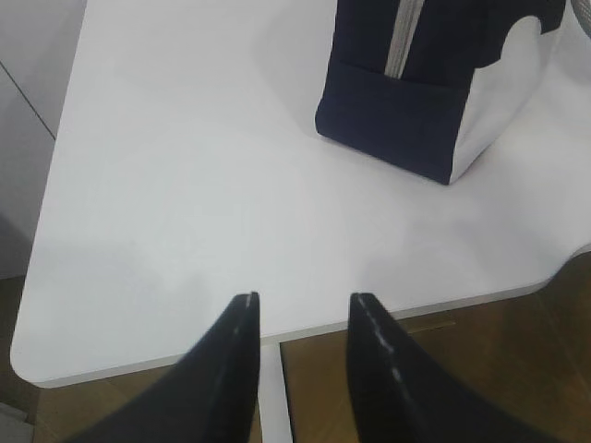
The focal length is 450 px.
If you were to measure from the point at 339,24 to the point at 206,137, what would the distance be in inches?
7.25

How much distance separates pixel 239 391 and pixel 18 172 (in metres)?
0.962

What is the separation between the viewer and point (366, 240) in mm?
368

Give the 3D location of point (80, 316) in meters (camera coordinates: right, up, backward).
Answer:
(-0.166, -0.085, -0.355)

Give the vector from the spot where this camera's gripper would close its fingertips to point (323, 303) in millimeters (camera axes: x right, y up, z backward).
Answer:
(19, -41, -221)

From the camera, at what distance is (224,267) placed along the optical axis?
36.6cm

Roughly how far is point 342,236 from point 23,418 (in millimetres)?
1061

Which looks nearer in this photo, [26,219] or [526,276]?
[526,276]

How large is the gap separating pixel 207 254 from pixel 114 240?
8.4cm

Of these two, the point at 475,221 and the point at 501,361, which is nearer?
the point at 475,221

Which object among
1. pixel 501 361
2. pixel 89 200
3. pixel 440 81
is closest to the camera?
pixel 440 81

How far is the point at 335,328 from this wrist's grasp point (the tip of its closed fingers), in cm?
22.4

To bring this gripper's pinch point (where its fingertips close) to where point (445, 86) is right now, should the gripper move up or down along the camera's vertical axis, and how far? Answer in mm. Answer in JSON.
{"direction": "up", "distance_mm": 117}

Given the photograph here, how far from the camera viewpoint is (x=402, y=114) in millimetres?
356

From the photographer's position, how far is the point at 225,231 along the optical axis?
38.6 centimetres

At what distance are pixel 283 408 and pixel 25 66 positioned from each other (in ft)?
2.085

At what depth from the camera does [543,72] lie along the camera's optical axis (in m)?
0.372

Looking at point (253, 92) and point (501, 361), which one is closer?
point (253, 92)

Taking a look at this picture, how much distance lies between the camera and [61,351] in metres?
0.340

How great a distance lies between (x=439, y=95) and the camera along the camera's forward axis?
33.1cm

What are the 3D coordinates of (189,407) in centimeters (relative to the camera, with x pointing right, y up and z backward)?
(-1.6, -3.0, -6.9)

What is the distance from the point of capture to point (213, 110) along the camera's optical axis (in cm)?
47.6

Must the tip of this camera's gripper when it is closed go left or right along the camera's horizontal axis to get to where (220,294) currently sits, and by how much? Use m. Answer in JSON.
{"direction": "left", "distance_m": 0.061}

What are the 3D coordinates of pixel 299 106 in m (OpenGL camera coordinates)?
(0.004, 0.103, -0.468)

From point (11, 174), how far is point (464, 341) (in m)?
0.972

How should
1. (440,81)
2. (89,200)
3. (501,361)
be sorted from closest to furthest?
(440,81) → (89,200) → (501,361)

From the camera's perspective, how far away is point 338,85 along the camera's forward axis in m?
0.367
